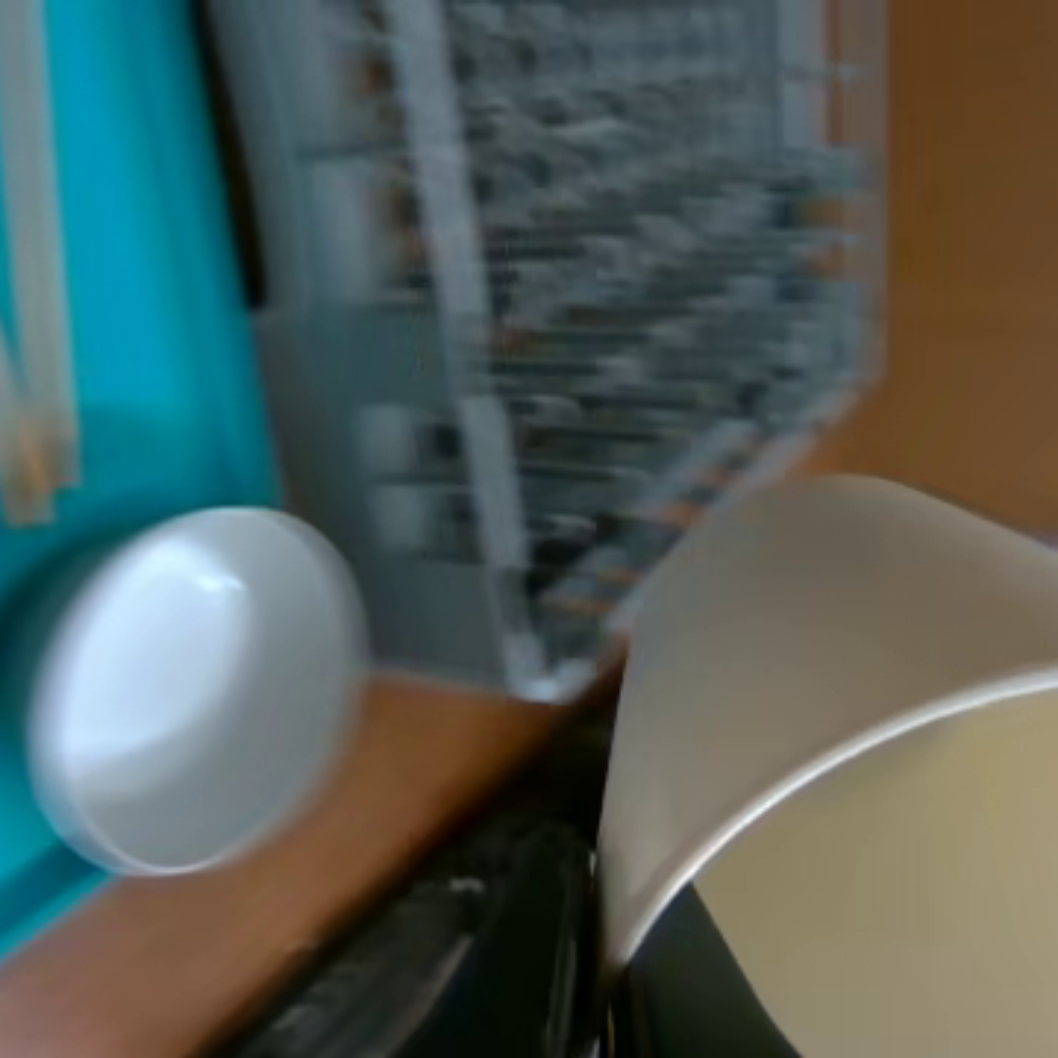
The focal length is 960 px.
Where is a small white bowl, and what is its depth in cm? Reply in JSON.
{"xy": [201, 671], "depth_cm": 35.7}
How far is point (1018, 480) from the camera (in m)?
0.907
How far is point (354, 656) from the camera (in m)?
0.366
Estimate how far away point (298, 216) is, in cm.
32.7
